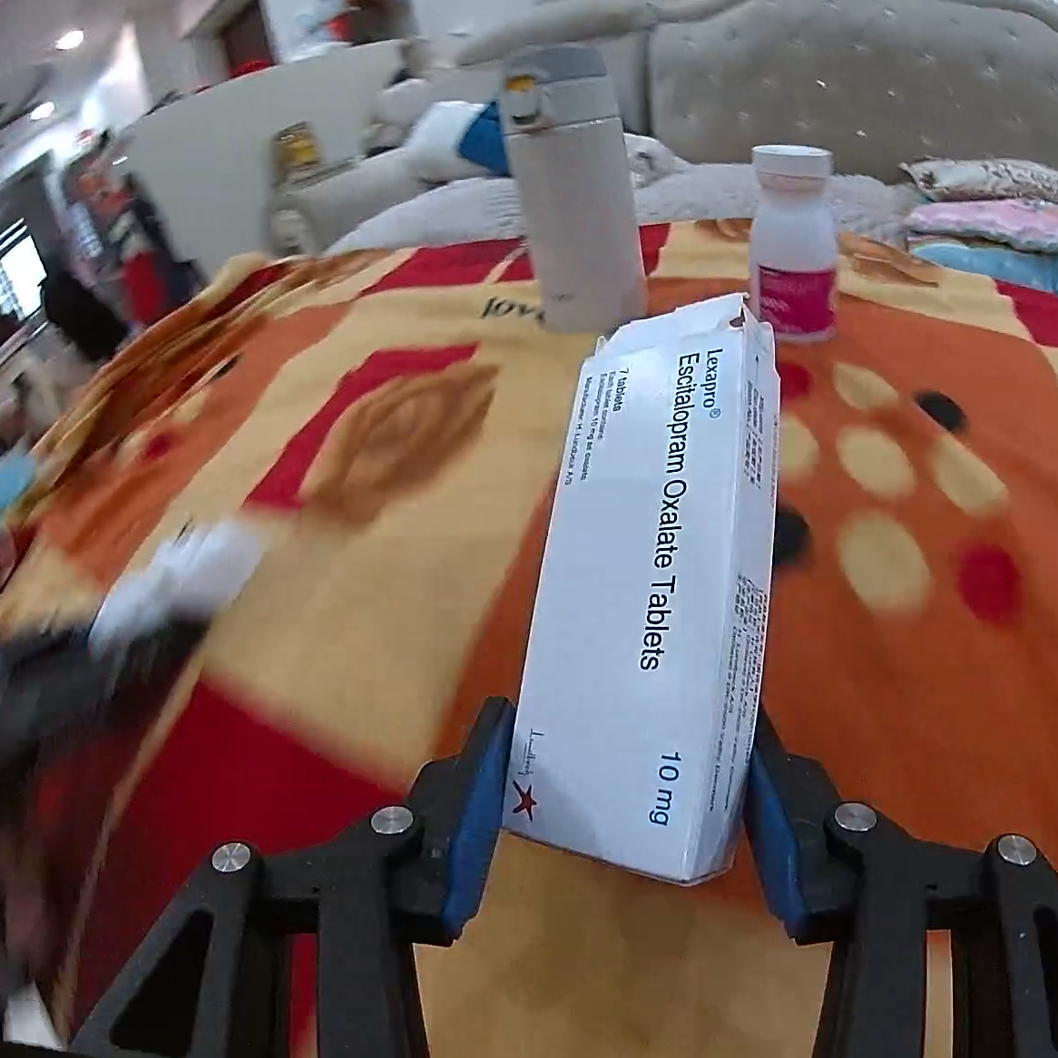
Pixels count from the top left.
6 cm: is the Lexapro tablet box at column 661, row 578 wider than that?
nope
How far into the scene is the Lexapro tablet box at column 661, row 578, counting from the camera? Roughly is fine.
I'd estimate 10 cm.
